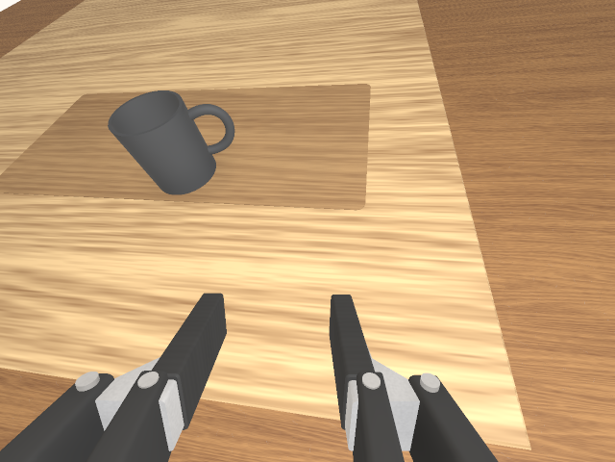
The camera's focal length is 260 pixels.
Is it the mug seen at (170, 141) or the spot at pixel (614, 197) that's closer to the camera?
Should be the mug seen at (170, 141).
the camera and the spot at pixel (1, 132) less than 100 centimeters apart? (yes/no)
Yes
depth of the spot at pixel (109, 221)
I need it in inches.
The camera is 11.2 inches from the spot at pixel (109, 221).
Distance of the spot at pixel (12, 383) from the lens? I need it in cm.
Roughly 86.4 centimeters from the viewpoint.
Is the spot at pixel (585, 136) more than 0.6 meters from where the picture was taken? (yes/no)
Yes
